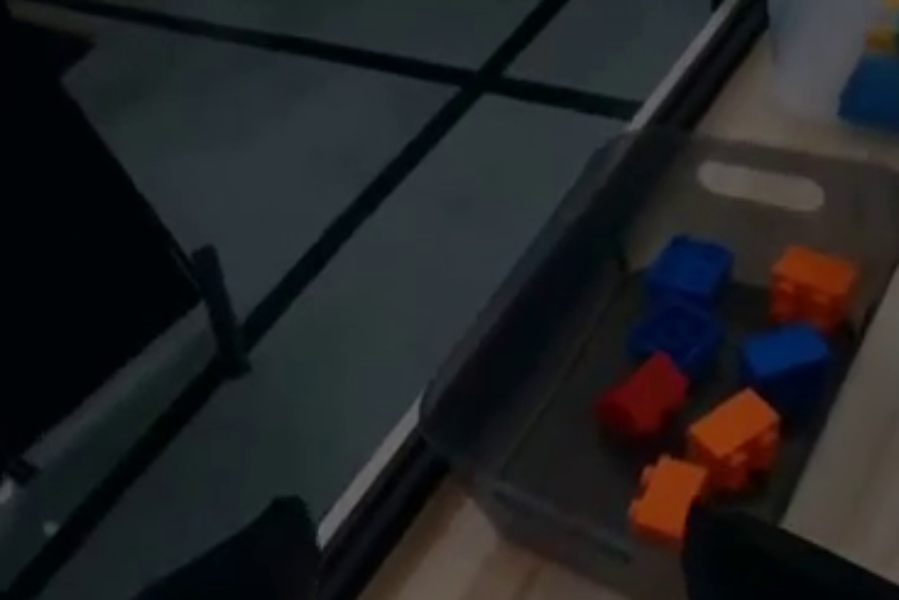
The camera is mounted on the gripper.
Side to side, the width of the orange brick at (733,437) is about 36 mm.
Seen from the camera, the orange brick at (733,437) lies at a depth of 320 mm.
